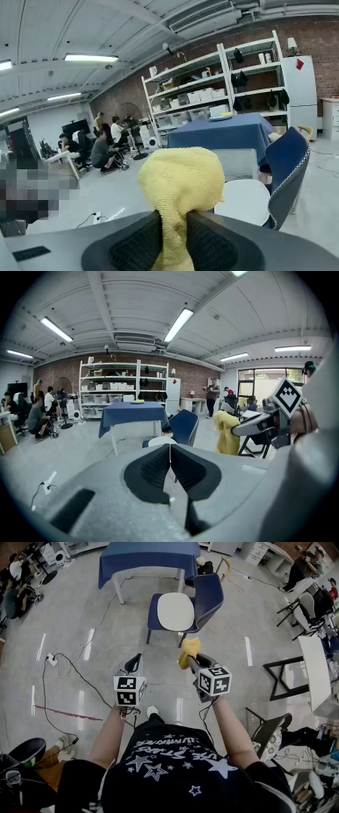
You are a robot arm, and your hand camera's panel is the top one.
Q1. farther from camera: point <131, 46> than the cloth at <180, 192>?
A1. yep

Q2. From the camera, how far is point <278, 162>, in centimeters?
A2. Estimated at 54.2 centimeters.

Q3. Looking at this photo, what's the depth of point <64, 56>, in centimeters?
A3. Looks like 237.4 centimeters.

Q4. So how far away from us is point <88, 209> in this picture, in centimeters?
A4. About 154.2 centimeters.

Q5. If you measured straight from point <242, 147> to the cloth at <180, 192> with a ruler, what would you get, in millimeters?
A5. Roughly 958 millimeters.

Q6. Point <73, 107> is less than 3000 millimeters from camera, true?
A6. nope

